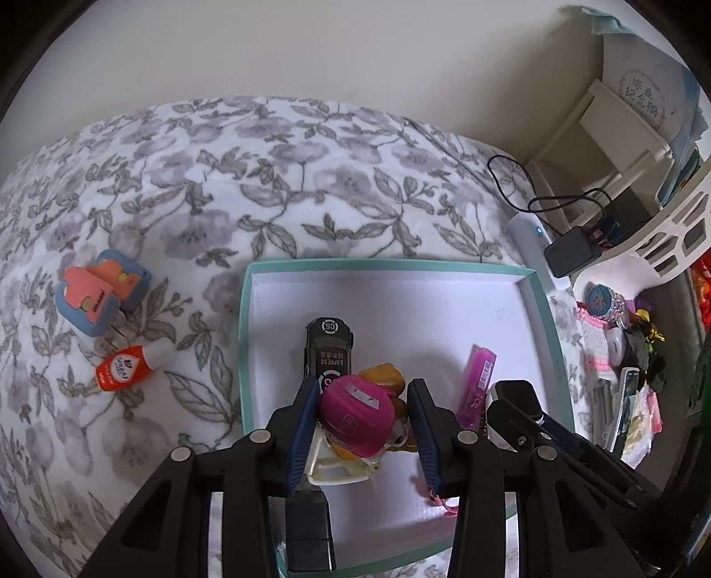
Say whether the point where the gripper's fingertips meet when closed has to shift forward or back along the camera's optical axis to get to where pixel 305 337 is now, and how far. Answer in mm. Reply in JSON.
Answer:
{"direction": "forward", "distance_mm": 71}

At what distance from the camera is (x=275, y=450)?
2.88 inches

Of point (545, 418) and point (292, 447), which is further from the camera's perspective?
point (545, 418)

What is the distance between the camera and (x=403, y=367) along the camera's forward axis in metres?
0.21

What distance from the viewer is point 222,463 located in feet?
0.22

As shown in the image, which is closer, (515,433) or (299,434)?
(299,434)

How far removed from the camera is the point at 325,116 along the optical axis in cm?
31.7

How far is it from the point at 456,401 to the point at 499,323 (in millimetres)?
97

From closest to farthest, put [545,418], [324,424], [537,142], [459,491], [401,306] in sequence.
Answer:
1. [459,491]
2. [324,424]
3. [545,418]
4. [401,306]
5. [537,142]

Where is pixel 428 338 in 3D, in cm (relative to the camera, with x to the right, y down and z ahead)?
(5.8, 2.1, 22.7)

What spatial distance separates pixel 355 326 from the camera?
21.5 centimetres

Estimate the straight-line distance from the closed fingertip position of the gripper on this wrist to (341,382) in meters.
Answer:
0.03

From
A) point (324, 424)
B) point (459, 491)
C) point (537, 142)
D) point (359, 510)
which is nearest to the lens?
point (459, 491)

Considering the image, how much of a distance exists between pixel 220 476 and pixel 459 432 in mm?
75

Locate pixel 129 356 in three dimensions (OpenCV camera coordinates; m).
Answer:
(-0.169, 0.032, 0.144)

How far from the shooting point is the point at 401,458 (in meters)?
0.19

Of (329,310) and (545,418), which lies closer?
(545,418)

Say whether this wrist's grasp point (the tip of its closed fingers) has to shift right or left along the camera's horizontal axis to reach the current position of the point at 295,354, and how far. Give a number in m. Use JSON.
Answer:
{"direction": "left", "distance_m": 0.047}

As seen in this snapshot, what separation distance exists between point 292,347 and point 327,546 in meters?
0.14

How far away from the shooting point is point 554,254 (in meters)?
0.27

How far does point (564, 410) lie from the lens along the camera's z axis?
21.7 cm

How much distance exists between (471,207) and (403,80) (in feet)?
0.84

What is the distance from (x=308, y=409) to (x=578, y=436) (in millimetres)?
160

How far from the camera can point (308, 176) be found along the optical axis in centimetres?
26.3

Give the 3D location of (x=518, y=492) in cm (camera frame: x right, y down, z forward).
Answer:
(5.1, 5.7, 6.3)

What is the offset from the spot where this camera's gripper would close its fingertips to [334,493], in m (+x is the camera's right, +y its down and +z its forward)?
(-0.018, 0.095, 0.034)

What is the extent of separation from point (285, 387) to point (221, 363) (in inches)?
2.04
